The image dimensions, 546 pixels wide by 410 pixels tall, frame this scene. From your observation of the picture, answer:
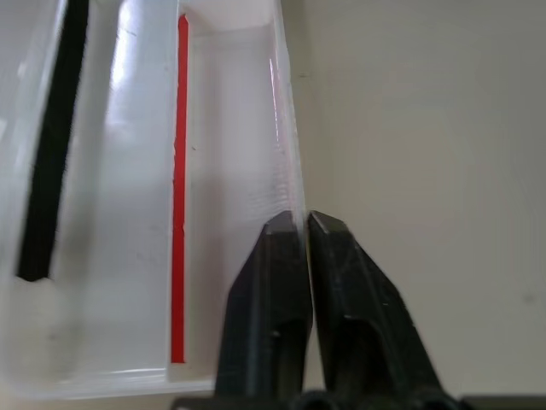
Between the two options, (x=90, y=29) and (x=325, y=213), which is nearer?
(x=325, y=213)

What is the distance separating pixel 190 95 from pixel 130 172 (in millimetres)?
38

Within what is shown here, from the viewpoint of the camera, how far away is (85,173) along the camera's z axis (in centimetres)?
11.9

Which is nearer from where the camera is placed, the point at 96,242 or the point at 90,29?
the point at 96,242

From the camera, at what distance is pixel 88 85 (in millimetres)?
131

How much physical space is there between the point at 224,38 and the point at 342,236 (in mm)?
104

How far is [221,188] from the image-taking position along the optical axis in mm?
117

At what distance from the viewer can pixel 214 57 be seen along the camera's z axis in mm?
136

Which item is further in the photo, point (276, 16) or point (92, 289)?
point (276, 16)

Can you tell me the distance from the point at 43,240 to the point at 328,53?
0.400ft

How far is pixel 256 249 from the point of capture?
7.8 centimetres

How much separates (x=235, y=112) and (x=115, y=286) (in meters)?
0.07

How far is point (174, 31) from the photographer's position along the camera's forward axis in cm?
14.1

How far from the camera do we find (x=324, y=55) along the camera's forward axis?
130 mm

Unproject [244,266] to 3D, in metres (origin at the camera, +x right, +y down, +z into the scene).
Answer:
(-0.006, 0.013, 0.074)

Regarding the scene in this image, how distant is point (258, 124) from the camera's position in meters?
0.12

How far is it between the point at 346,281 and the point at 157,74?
0.11 meters

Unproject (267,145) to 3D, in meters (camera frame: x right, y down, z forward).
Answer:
(-0.002, -0.022, 0.122)

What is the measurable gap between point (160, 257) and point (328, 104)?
0.08 meters

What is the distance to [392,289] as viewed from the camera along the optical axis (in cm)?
6.7

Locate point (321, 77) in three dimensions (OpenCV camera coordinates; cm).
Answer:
(1.9, -4.9, 12.7)
